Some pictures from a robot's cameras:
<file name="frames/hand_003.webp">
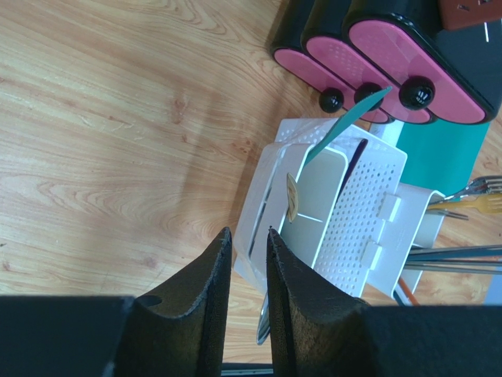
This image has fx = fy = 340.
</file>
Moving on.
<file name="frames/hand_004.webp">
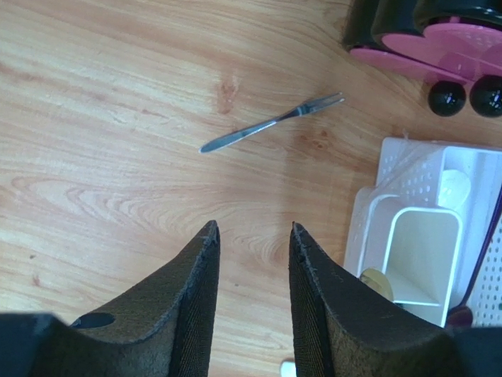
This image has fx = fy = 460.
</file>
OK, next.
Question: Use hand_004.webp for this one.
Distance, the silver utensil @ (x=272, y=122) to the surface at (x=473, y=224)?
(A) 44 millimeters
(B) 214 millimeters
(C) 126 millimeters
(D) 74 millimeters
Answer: (B) 214 millimeters

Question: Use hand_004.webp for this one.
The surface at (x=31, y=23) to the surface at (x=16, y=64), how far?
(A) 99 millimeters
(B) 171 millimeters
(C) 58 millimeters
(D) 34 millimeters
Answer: (D) 34 millimeters

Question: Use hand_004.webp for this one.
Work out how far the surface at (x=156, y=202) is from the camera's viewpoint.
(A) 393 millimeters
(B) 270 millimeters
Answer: (A) 393 millimeters

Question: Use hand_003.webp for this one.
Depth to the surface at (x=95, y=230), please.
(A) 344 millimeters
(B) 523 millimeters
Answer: (A) 344 millimeters

